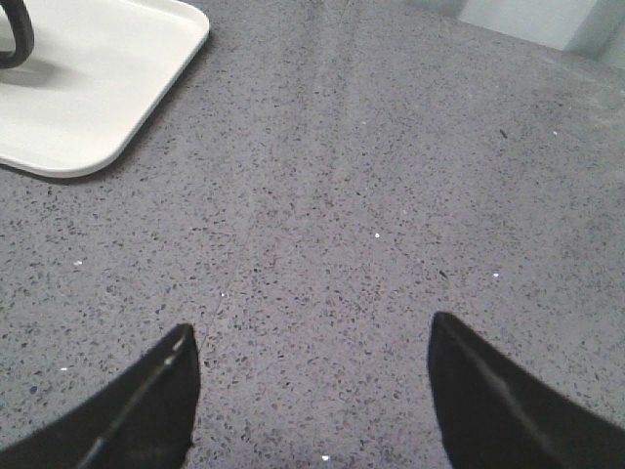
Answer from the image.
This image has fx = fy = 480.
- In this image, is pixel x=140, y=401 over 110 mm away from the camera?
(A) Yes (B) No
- B
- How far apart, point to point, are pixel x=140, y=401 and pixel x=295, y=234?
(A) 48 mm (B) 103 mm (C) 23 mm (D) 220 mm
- D
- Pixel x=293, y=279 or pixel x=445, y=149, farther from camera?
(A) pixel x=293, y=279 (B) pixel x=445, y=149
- B
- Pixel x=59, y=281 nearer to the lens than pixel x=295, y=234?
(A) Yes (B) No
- A
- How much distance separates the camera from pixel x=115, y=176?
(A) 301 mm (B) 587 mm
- A
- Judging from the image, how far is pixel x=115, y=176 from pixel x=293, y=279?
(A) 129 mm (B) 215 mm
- A
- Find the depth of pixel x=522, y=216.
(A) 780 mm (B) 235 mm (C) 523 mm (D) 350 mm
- D
